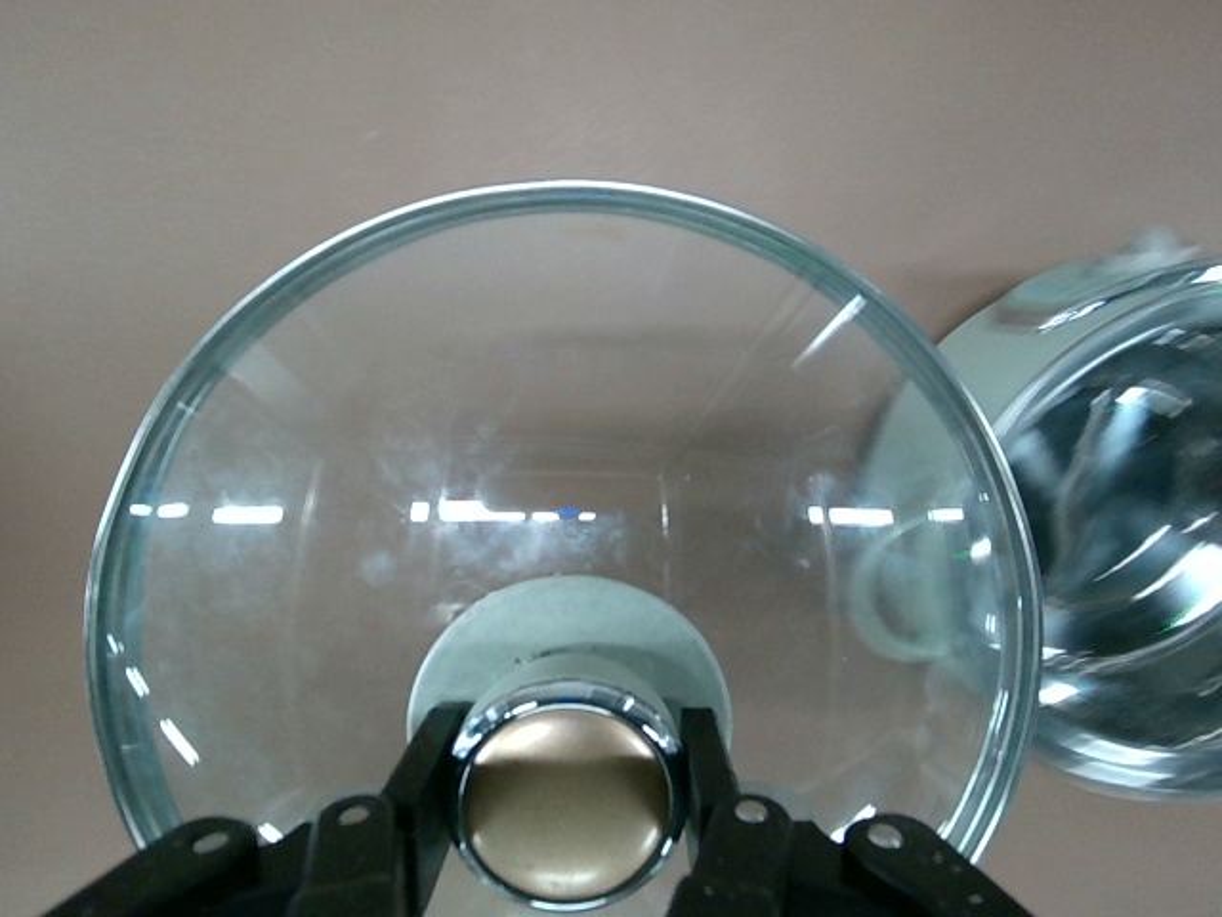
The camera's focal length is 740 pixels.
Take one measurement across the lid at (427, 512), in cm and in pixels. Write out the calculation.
True span ≈ 23.2 cm
Opposite edges: (107, 507), (1021, 522)
Span in pixels = √((1021 - 107)² + (522 - 507)²) = 914 px
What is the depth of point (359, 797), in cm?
12.0
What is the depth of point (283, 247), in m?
0.424
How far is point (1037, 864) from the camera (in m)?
0.507
